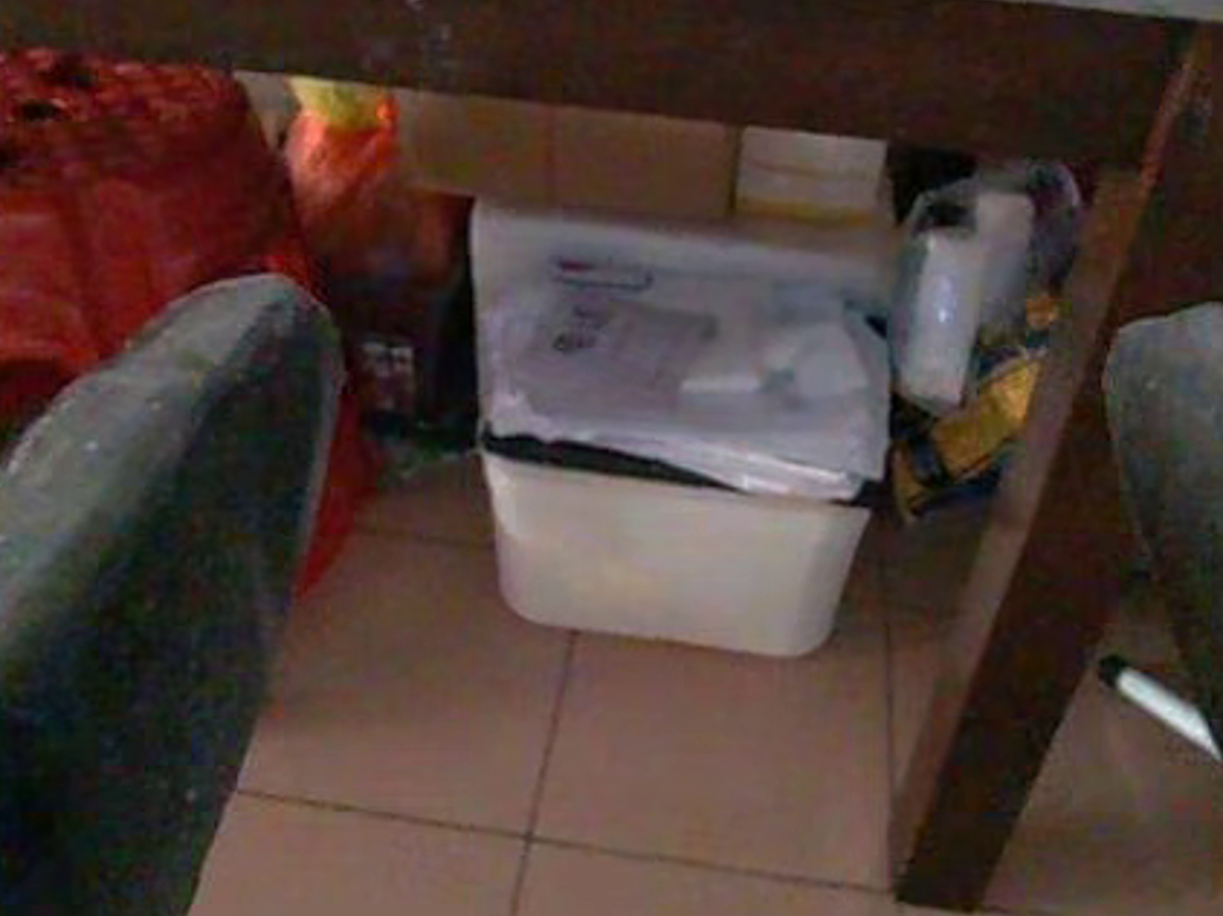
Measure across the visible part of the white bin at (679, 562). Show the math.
Actual span ≈ 28.6 cm
Endpoints: (497, 535), (840, 587)
Apparent span = √((840 − 497)² + (587 − 535)²) = 347 px
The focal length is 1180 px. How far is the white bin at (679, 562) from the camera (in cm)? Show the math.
Depth = focal length × actual span ÷ apparent span = 1180 × 28.6 ÷ 347 = 97.3 cm
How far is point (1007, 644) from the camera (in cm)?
67.4
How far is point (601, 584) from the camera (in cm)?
98.8
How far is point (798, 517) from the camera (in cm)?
89.6
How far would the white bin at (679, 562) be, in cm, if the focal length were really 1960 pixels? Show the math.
Depth = focal length × actual span ÷ apparent span = 1960 × 28.6 ÷ 347 = 161.5 cm
